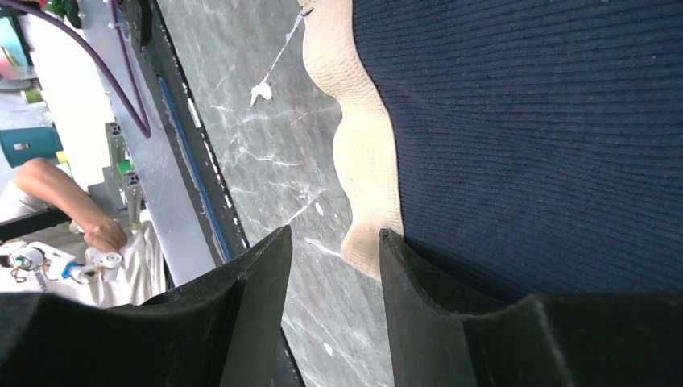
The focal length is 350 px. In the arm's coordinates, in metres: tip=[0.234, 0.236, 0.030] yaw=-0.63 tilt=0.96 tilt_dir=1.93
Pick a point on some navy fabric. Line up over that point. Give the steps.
Navy fabric: pixel (530, 88)
Spot straight below the gripper: (357, 226)
Error right in the image ≈ 0.065 m
Error up in the image ≈ 0.066 m
Image right, in the arm's axes = (cos(yaw), sin(yaw)) = (cos(-0.63), sin(-0.63)) = (0.808, -0.589)
Image up, in the arm's axes = (-sin(yaw), cos(yaw)) = (0.589, 0.808)
Move = error right · image right + error up · image up = 0.065 · (0.808, -0.589) + 0.066 · (0.589, 0.808) = (0.091, 0.015) m
New position = tip + move = (0.234, 0.236) + (0.091, 0.015) = (0.325, 0.251) m
Distance to move = √(0.091² + 0.015²) = 0.092 m
Already lined up (within 0.02 m)? 0.092 ≥ 0.02, so no
